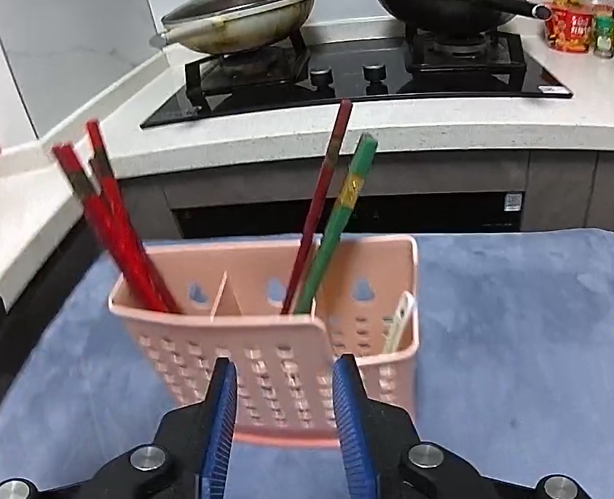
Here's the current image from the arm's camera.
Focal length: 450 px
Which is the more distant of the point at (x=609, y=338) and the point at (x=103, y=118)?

The point at (x=103, y=118)

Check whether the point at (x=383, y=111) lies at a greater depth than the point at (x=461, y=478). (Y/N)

Y

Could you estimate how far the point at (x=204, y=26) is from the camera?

~72.3 centimeters

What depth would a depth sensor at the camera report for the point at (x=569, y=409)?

~30.1 centimeters

